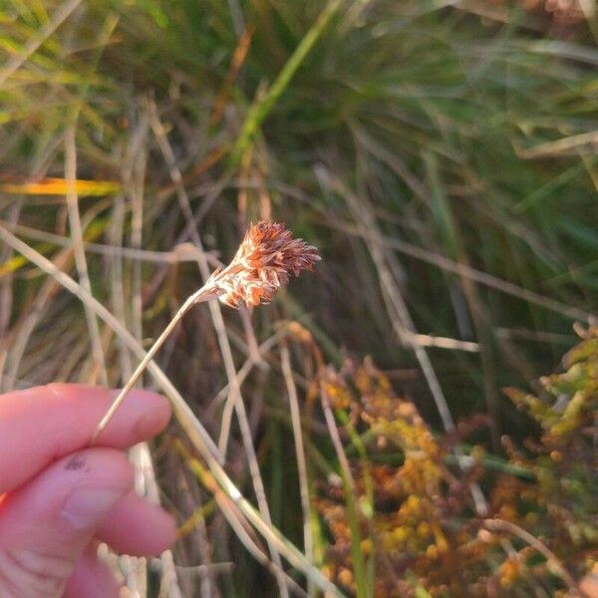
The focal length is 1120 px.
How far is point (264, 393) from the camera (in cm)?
42.6
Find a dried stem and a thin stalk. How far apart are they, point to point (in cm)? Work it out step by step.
Dried stem: at (298, 454), depth ≈ 38.0 cm
Thin stalk: at (81, 251), depth ≈ 40.2 cm
Gap in the image plane ≈ 10.4 cm
Depth gap = 40.2 − 38.0 = 2.2 cm
Straight-line distance = √(gap in the image plane² + depth gap²) = √(10.4² + 2.2²) = 10.6 cm
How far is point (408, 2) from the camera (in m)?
0.486
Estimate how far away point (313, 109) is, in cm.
46.0
